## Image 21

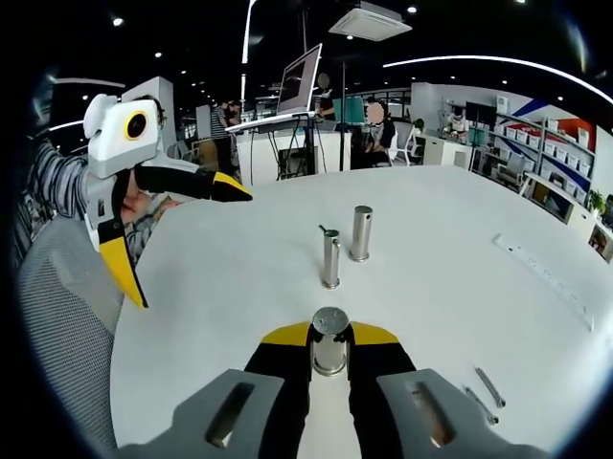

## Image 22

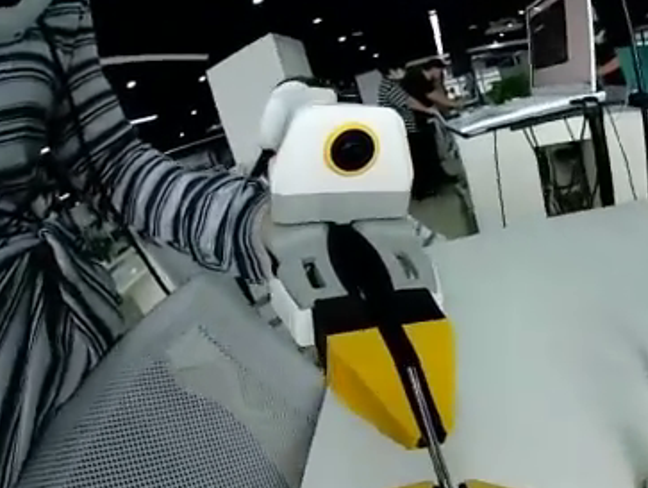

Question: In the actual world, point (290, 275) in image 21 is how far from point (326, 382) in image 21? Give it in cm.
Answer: 12.5

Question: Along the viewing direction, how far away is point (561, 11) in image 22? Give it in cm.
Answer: 52.7

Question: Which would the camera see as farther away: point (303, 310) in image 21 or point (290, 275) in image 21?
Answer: point (290, 275) in image 21

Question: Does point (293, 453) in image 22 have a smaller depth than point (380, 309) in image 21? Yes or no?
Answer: No

